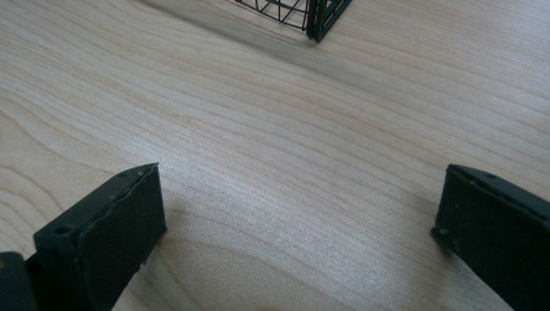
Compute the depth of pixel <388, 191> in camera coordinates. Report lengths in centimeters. About 9.9 cm from the camera.
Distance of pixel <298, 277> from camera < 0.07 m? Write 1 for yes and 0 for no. 0
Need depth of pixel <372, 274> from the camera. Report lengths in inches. It's 3.5 in away.
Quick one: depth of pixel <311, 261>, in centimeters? Depth: 8.9 cm.
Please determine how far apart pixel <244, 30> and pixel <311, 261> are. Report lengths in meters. I'd say 0.108 m.
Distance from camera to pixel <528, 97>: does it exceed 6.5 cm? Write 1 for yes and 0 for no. 1
